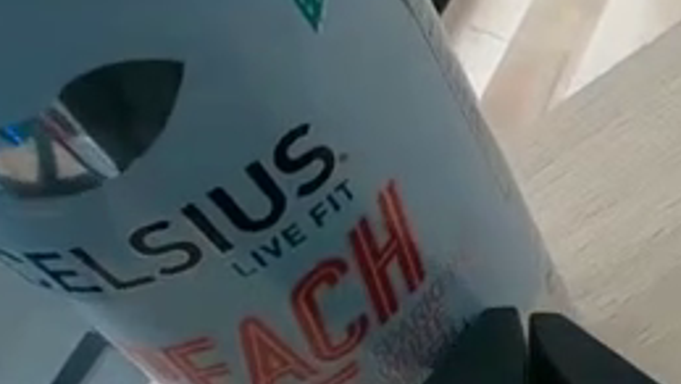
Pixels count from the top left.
* **the point at (140,195) depth from viewpoint:** 8.3 cm
* **the point at (343,282) depth from viewpoint:** 9.8 cm
* **the point at (550,172) depth from viewpoint:** 19.8 cm
* **the point at (629,280) depth from viewpoint:** 17.3 cm
